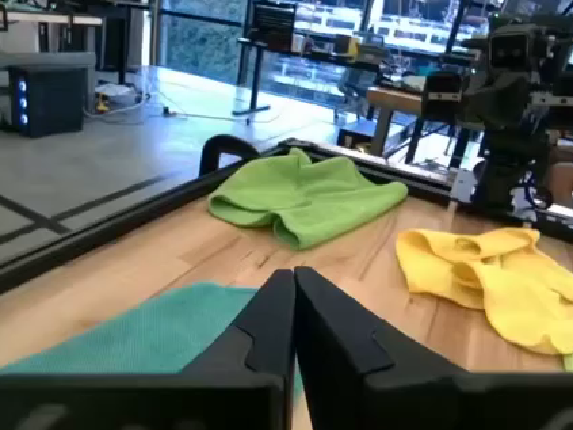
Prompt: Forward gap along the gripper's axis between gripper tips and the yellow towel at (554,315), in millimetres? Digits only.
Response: 278

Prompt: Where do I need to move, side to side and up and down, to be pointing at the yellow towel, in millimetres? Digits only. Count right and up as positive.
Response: (+294, -191)

